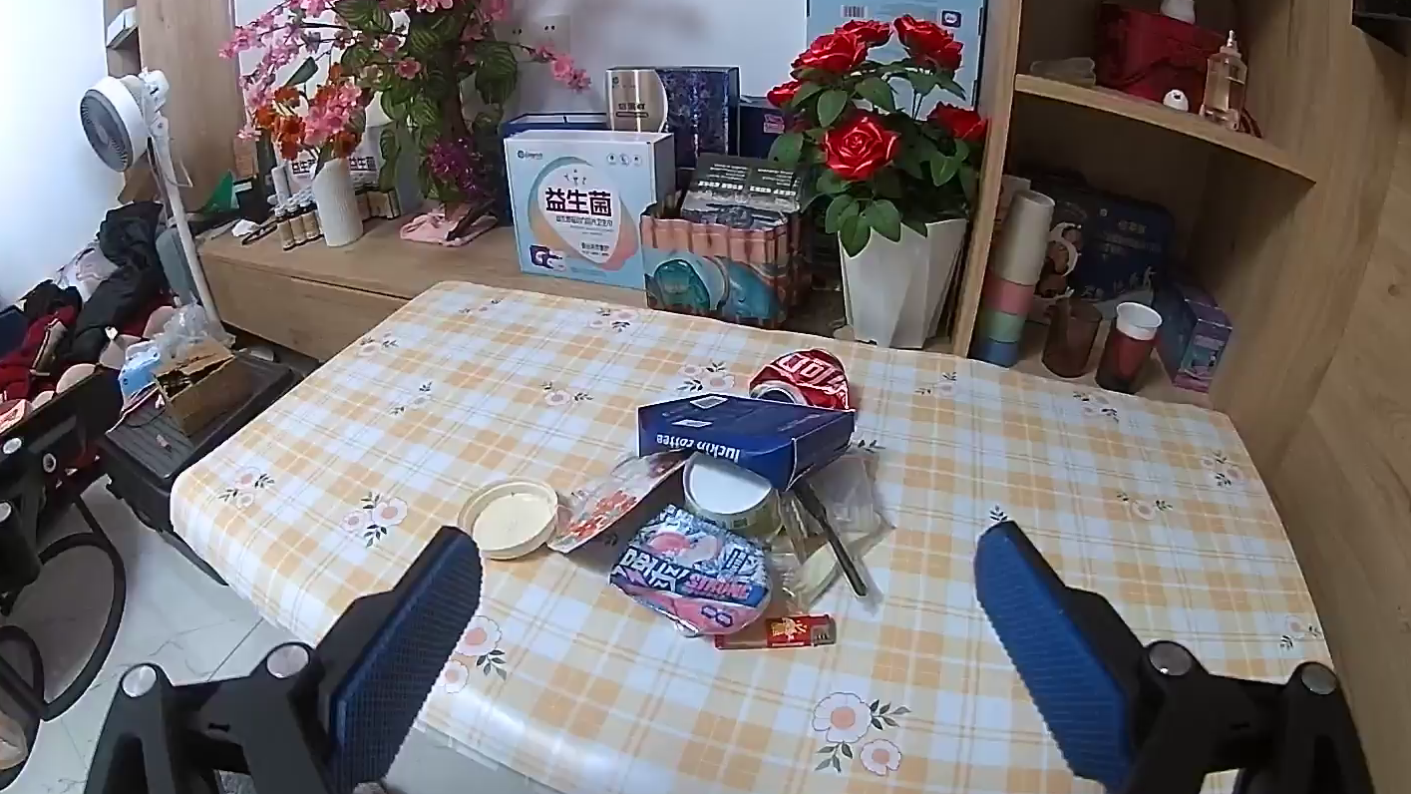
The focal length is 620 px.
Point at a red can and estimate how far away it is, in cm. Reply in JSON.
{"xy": [808, 379], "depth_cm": 63.0}
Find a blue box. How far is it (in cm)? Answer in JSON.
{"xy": [740, 436], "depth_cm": 46.1}
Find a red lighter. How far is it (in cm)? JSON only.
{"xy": [778, 630], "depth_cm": 40.6}
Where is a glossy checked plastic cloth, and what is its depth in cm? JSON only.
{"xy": [929, 719], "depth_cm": 34.8}
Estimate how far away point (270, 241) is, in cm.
125.3
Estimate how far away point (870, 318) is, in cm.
78.3
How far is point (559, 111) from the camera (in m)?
1.152
